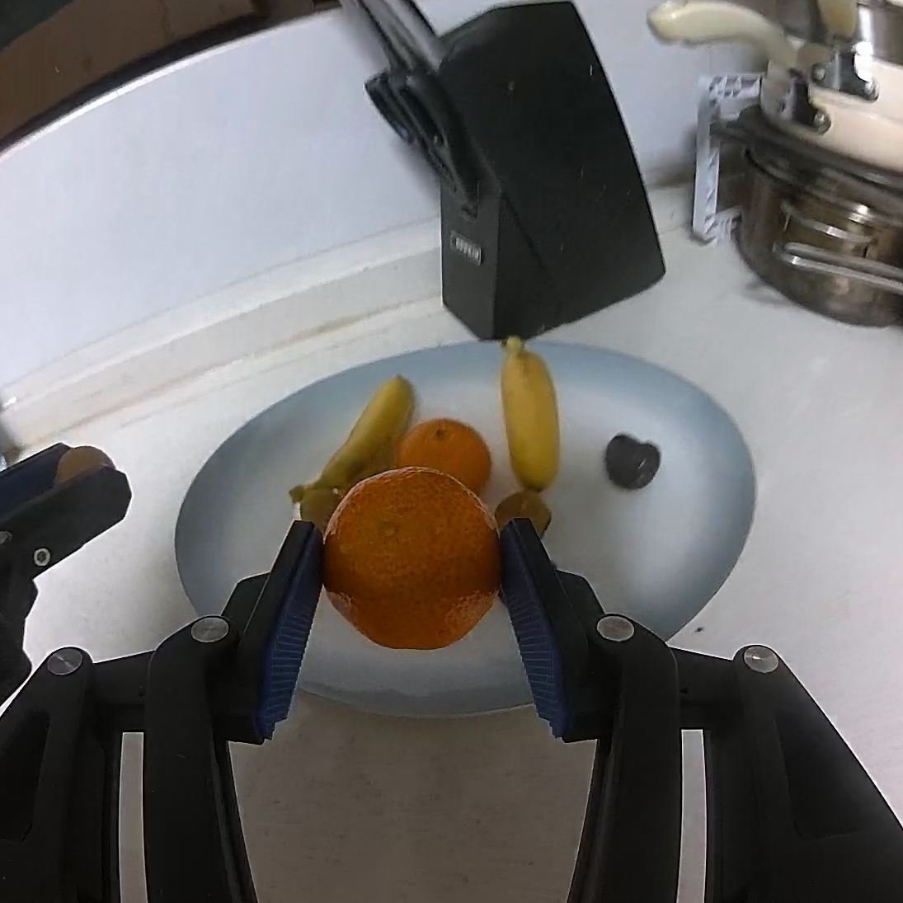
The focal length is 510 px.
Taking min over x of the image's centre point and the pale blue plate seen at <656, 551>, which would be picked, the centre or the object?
The centre
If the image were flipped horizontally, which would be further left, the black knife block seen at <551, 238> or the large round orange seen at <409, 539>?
The black knife block
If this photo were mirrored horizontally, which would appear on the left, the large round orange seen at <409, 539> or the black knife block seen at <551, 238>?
The black knife block
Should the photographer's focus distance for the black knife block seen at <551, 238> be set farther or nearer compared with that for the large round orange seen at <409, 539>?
Farther
